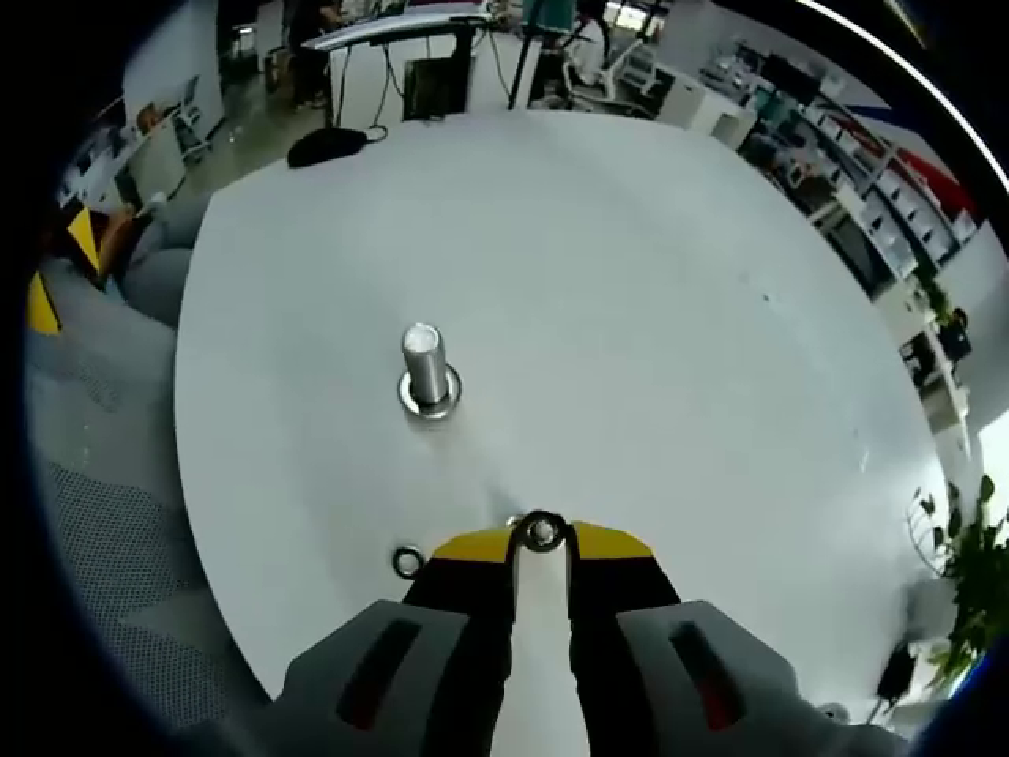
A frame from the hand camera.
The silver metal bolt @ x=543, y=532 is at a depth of thirteen centimetres.
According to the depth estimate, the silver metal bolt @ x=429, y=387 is sixteen centimetres from the camera.
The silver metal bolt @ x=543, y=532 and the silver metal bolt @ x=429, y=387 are nine centimetres apart.
